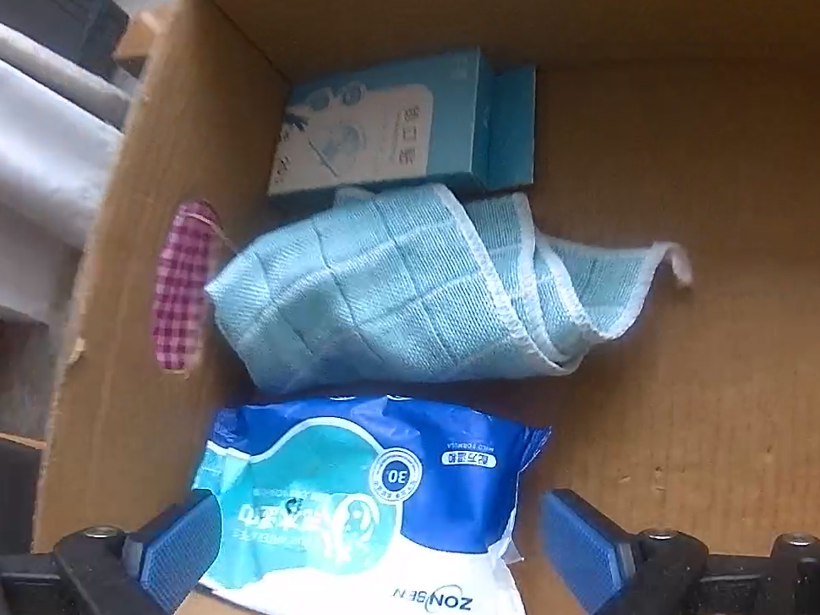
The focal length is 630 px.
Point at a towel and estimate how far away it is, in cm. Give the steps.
Position in the image: (403, 286)
Endpoints: (442, 186), (455, 380)
Apparent size = √((455 − 442)² + (380 − 186)²) = 194 px
Physical size ≈ 8.1 cm
Distance = focal length × physical size ÷ apparent size = 630 × 8.1 ÷ 194 = 26.3 cm
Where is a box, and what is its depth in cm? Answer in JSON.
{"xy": [451, 122], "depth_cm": 27.1}
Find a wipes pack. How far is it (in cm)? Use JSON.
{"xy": [370, 514], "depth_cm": 22.7}
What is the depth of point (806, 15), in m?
0.194
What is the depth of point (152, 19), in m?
0.990
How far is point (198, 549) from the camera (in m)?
0.109
